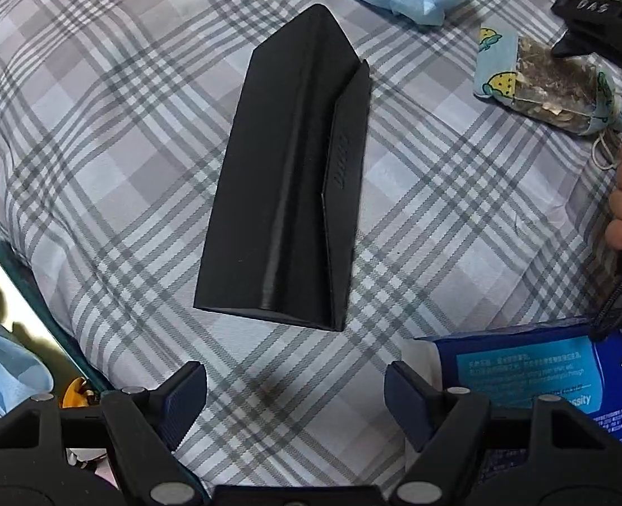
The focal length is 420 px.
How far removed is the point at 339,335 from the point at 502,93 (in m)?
0.184

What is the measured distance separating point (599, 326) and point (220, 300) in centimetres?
17.5

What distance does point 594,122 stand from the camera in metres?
0.228

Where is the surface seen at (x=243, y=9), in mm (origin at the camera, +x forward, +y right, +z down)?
(258, -46, -172)

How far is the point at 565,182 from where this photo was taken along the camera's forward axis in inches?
9.44

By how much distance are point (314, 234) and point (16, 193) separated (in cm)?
19.5

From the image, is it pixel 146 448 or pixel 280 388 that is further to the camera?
pixel 280 388

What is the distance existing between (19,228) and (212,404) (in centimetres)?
17.2

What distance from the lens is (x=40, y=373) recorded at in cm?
21.1

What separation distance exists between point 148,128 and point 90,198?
5.3 centimetres

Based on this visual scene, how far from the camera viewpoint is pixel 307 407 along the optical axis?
0.200 m

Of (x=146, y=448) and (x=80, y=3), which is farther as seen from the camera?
(x=80, y=3)

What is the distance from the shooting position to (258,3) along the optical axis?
26.0 centimetres

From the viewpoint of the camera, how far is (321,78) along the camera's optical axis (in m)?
0.189

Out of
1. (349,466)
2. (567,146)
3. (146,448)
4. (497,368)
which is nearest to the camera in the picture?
(146,448)

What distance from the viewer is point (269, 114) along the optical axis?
0.636ft

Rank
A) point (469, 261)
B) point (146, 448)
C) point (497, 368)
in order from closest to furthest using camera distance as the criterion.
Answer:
point (146, 448) < point (497, 368) < point (469, 261)

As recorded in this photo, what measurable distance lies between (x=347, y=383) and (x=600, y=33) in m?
0.227

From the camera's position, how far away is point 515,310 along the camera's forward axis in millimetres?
216

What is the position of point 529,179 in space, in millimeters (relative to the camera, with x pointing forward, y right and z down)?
(237, 138, -47)

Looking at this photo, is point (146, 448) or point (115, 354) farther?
point (115, 354)

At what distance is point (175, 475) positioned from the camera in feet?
0.205

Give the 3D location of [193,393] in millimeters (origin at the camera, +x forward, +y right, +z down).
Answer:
(121, -36, 44)
